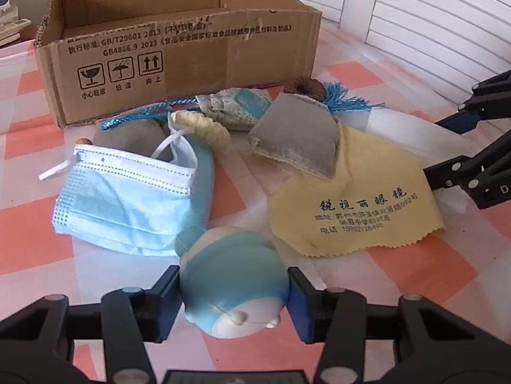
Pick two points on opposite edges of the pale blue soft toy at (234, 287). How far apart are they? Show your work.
Real size ≈ 4.2 cm
Opposite edges: (228, 226), (240, 338)
Size in pixels = √((240 - 228)² + (338 - 226)²) = 113 px
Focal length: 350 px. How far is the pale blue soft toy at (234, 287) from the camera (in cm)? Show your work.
Depth = focal length × real size / size in pixels = 350 × 4.2 / 113 = 13.0 cm
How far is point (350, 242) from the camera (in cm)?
20.2
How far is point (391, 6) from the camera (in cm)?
43.2
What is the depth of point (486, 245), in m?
0.199
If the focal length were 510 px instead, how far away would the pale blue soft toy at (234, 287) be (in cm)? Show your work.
Depth = focal length × real size / size in pixels = 510 × 4.2 / 113 = 19.0 cm
